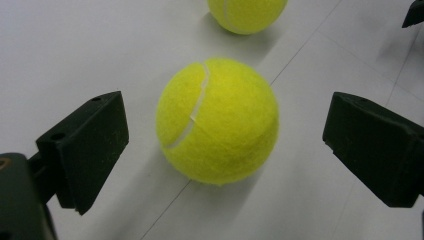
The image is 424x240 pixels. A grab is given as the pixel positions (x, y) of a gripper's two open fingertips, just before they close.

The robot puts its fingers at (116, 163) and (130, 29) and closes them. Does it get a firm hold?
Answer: No

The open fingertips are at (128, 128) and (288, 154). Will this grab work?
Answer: Yes

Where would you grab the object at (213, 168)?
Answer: [[142, 95], [285, 162]]

